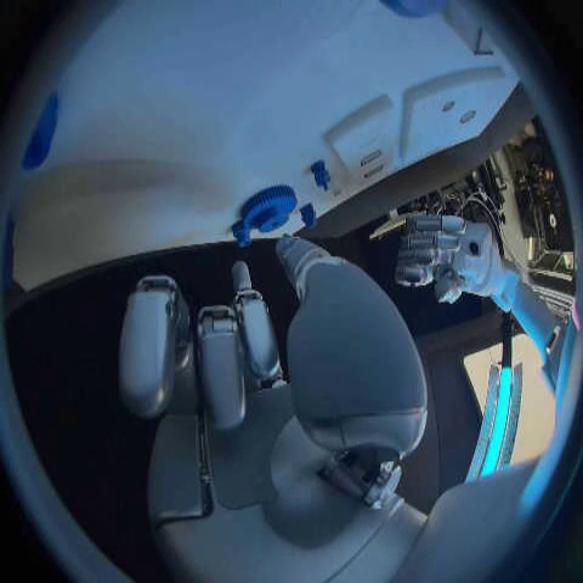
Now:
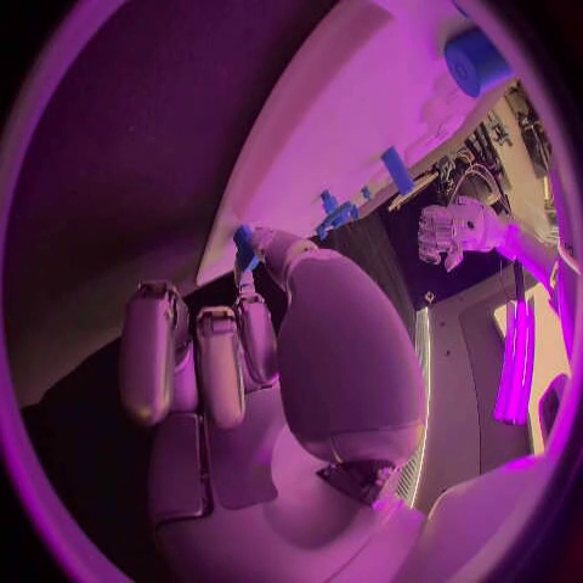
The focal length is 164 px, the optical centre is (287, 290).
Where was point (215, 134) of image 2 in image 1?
out of view
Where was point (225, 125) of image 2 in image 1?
out of view
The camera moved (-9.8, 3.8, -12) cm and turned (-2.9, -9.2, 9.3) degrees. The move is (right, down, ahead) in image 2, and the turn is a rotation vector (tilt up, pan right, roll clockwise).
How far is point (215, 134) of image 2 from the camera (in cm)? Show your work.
In image 1: out of view, so can't triangulate
Depth ≈ 5.6 cm
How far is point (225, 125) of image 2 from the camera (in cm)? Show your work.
In image 1: out of view, so can't triangulate
Depth ≈ 5.5 cm
